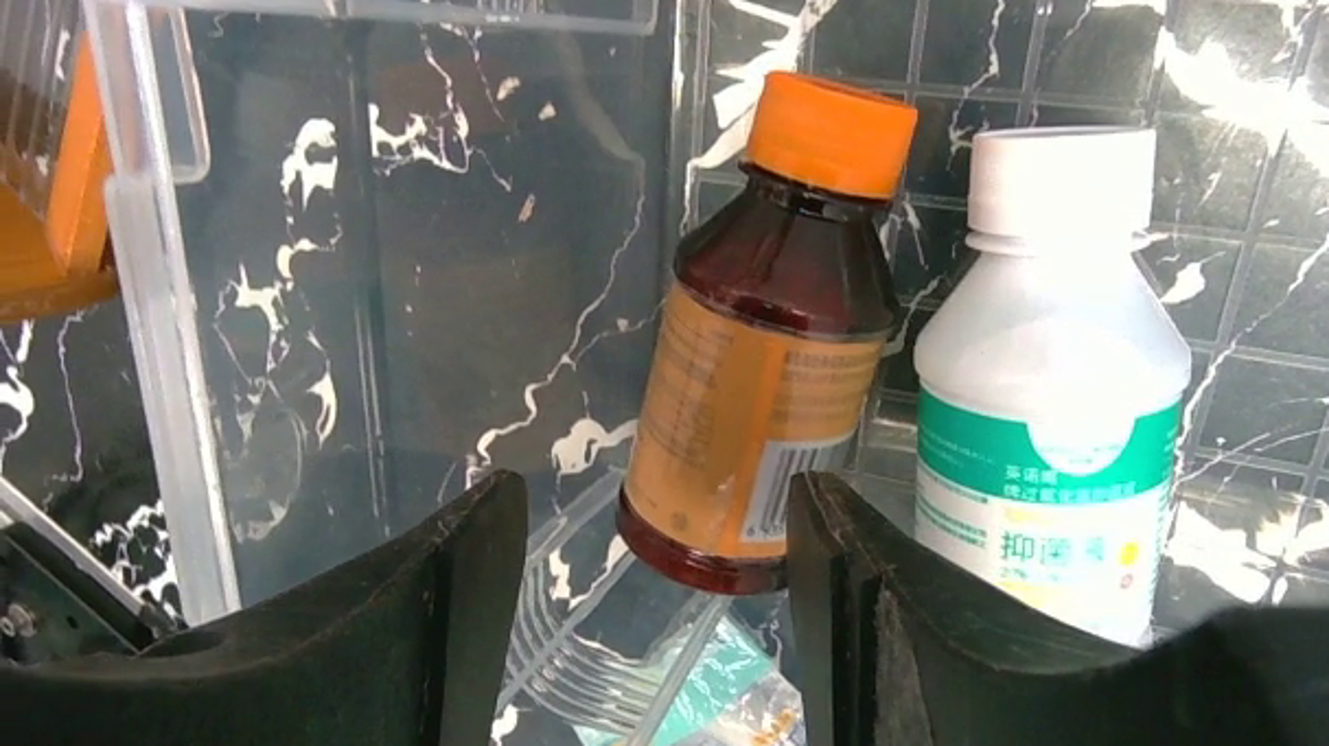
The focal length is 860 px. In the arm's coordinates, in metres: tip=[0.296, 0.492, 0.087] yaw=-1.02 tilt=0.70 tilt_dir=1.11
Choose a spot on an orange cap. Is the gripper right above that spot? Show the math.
Orange cap: pixel (824, 134)
Where the gripper would land: (690, 455)
Gap right in the picture ≈ 0.021 m
Gap up in the picture ≈ 0.059 m
Picture right, in the arm's axes = (cos(yaw), sin(yaw)) = (cos(-1.02), sin(-1.02)) = (0.523, -0.852)
Picture up, in the arm's axes = (-sin(yaw), cos(yaw)) = (0.852, 0.523)
Move = gap right × picture right + gap up × picture up = 0.021 × (0.523, -0.852) + 0.059 × (0.852, 0.523) = (0.061, 0.013) m
New position = tip + move = (0.296, 0.492) + (0.061, 0.013) = (0.357, 0.505) m
Length of the move = √(0.061² + 0.013²) = 0.062 m
Lined up (within 0.02 m)? 0.062 ≥ 0.02, so no
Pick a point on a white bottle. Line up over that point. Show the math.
White bottle: pixel (1054, 364)
Where the gripper would land: (690, 455)
Gap right in the picture ≈ 0.061 m
Gap up in the picture ≈ 0.023 m
Picture right, in the arm's axes = (cos(yaw), sin(yaw)) = (cos(-1.02), sin(-1.02)) = (0.523, -0.852)
Picture up, in the arm's axes = (-sin(yaw), cos(yaw)) = (0.852, 0.523)
Move = gap right × picture right + gap up × picture up = 0.061 × (0.523, -0.852) + 0.023 × (0.852, 0.523) = (0.051, -0.040) m
New position = tip + move = (0.296, 0.492) + (0.051, -0.040) = (0.347, 0.452) m
Length of the move = √(0.051² + (-0.040)²) = 0.065 m
Lined up before the move (within 0.02 m)? 0.065 ≥ 0.02, so no
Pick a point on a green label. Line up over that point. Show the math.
Green label: pixel (1078, 458)
Where the gripper would land: (690, 455)
Gap right in the picture ≈ 0.066 m
Gap up in the picture ≈ 0.009 m
Picture right, in the arm's axes = (cos(yaw), sin(yaw)) = (cos(-1.02), sin(-1.02)) = (0.523, -0.852)
Picture up, in the arm's axes = (-sin(yaw), cos(yaw)) = (0.852, 0.523)
Move = gap right × picture right + gap up × picture up = 0.066 × (0.523, -0.852) + 0.009 × (0.852, 0.523) = (0.042, -0.052) m
New position = tip + move = (0.296, 0.492) + (0.042, -0.052) = (0.338, 0.440) m
Length of the move = √(0.042² + (-0.052)²) = 0.067 m
Lined up before the move (within 0.02 m)? 0.067 ≥ 0.02, so no
